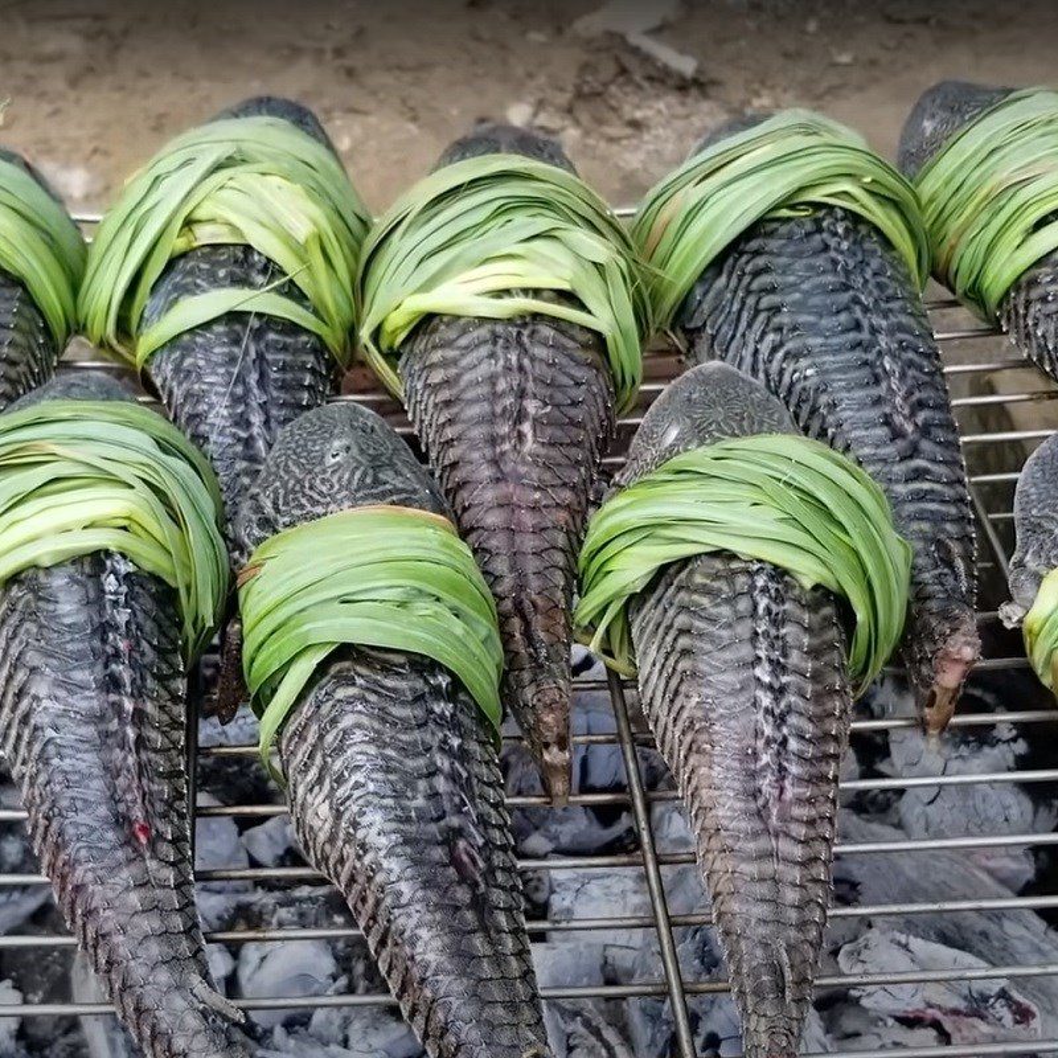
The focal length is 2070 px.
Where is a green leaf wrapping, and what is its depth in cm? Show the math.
Location: (751, 524)
Edge pixels: (585, 537), (907, 545)
Apparent size = sqrt((907 - 585)^2 + (545 - 537)^2) = 322 px
Real size ≈ 10.5 cm
Distance from the camera = focal length * real size / apparent size = 2070 * 10.5 / 322 = 67.5 cm
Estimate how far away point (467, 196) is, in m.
0.778
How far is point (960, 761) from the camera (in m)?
0.791
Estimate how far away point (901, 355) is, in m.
0.748
